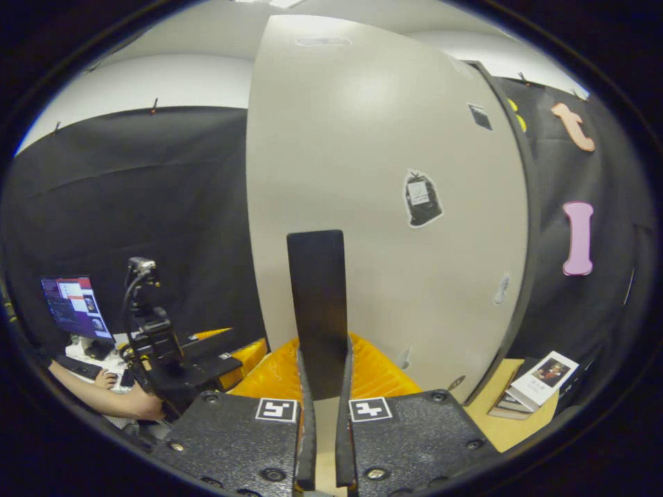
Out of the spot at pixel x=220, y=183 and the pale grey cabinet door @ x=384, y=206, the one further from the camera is the spot at pixel x=220, y=183.
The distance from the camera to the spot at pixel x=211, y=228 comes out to 661 mm.
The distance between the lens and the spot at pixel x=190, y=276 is 617 mm.
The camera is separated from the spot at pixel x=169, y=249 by 553 mm.
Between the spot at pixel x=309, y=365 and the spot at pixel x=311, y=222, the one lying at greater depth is the spot at pixel x=311, y=222.
